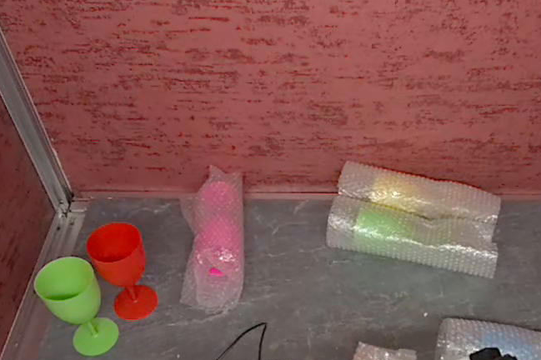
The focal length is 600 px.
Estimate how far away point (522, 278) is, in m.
1.115
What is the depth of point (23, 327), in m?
1.095
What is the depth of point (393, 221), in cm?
108.5
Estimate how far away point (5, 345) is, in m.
1.068
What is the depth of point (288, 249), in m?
1.149
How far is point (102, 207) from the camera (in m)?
1.216
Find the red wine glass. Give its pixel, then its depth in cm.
(117, 251), 95.5 cm
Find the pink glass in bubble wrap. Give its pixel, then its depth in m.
(214, 257), 1.032 m
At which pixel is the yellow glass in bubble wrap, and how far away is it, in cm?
(426, 197), 112.7 cm
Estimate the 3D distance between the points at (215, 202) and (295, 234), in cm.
16.7
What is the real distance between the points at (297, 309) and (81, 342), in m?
0.370
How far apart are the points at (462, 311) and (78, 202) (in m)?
0.804
